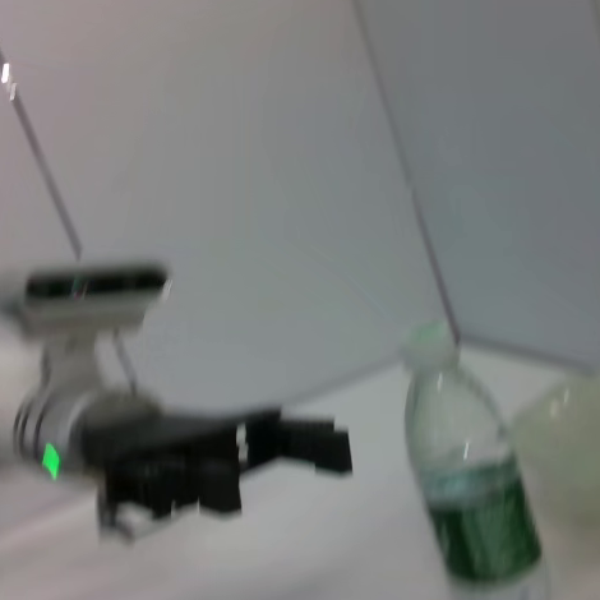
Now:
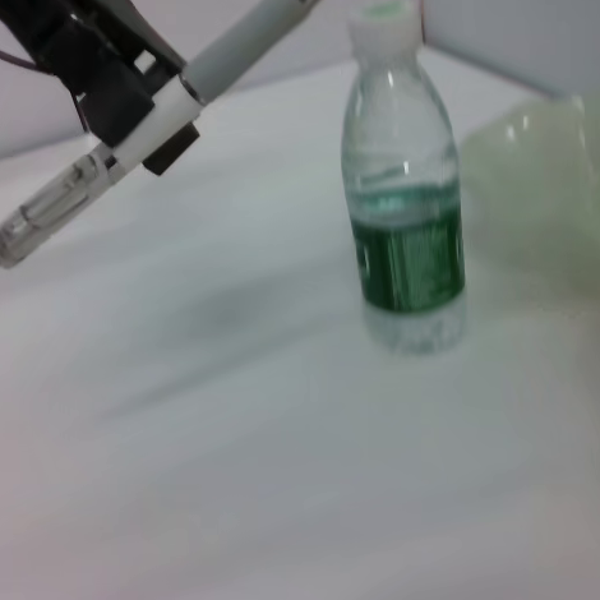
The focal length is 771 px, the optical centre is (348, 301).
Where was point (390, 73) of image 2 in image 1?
[438, 376]
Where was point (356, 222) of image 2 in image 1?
[430, 505]
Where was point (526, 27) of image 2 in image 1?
[547, 315]
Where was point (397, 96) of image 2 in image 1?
[447, 393]
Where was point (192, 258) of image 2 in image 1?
[278, 568]
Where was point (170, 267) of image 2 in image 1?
[259, 580]
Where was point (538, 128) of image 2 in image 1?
[577, 400]
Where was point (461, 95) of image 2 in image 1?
[502, 380]
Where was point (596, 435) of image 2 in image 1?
out of view
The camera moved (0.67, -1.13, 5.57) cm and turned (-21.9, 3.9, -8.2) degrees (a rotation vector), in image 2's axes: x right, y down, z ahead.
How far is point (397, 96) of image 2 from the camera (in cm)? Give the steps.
Same point in image 1: (447, 393)
Lens distortion: small
Without the rotation = (447, 393) rotated by (21.9, -3.9, 8.2) degrees = (403, 104)
Shift in y = 104 − 96 = 8 px, too small to triangulate
Depth ≈ 36.6 cm
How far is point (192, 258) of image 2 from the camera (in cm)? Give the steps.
Same point in image 1: (278, 568)
Lens distortion: small
Without the rotation = (278, 568) rotated by (21.9, -3.9, 8.2) degrees = (214, 249)
Shift in x = 214 − 192 = 22 px
Pixels from centre = 214 − 348 = -134 px
Depth = (focal length × move right − pixels from centre × move ahead) / shift = (771 × 0.67 − (-134) × 5.57) / 22 = (516.57 − (-746.38)) / 22 = 1262.95 / 22 = 57.4 cm
